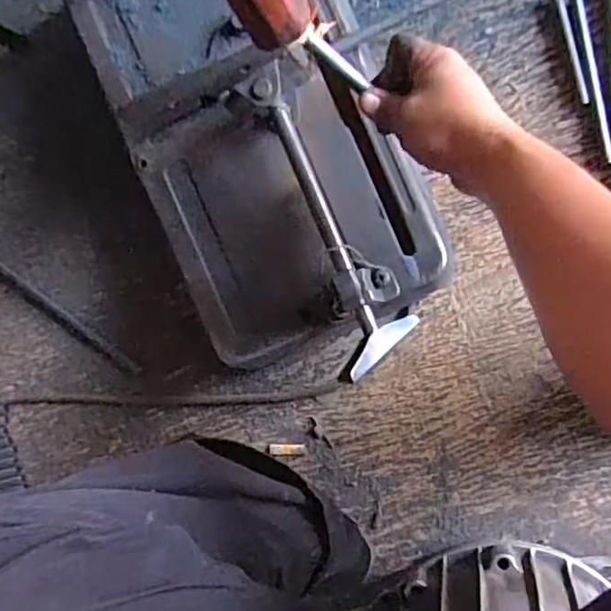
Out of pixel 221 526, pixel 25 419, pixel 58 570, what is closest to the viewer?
pixel 58 570

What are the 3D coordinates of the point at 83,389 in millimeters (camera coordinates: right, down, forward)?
(-257, 105, 748)

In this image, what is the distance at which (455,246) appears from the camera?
64.1 cm

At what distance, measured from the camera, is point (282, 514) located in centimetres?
52.0

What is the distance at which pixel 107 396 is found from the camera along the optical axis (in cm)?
74.1

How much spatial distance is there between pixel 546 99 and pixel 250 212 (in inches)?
12.69

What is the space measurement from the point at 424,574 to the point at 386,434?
156mm

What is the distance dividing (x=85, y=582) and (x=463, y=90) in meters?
0.359

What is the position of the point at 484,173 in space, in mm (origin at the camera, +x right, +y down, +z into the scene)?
(113, -80, 378)

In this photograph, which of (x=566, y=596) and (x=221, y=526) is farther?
(x=566, y=596)

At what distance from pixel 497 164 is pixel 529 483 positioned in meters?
0.391

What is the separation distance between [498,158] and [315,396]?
1.239 feet

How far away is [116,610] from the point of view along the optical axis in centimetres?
30.9

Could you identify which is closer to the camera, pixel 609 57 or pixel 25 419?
pixel 609 57

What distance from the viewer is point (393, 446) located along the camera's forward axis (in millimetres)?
652

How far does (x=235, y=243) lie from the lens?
0.638 meters

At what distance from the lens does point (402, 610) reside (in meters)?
0.585

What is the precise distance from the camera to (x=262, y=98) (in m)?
0.559

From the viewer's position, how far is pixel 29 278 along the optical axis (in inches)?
29.78

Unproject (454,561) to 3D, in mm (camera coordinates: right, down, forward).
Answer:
(162, 277, 609)

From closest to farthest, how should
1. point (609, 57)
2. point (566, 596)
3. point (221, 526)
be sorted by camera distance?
point (221, 526)
point (566, 596)
point (609, 57)

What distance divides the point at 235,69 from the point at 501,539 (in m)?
0.540

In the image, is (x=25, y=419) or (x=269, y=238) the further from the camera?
(x=25, y=419)
